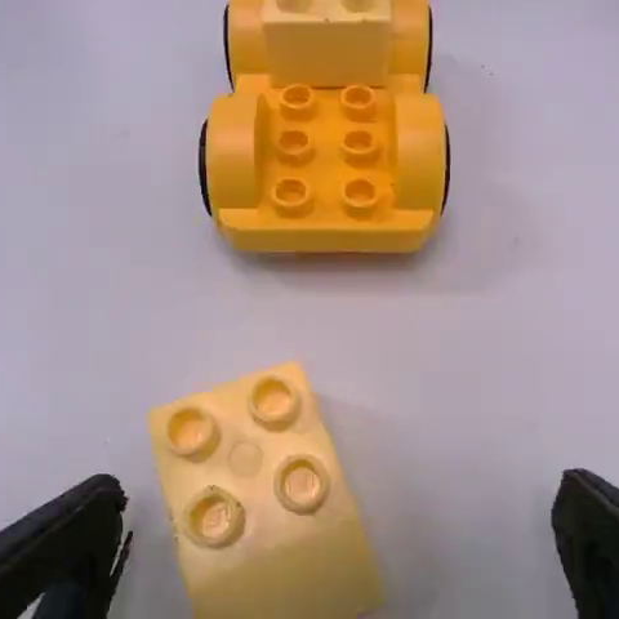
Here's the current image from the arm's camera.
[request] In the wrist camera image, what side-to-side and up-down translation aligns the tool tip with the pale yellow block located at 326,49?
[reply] That's 0.4 cm to the left and 7.8 cm up.
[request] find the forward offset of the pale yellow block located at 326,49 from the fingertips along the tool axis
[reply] Approx. 7.7 cm.
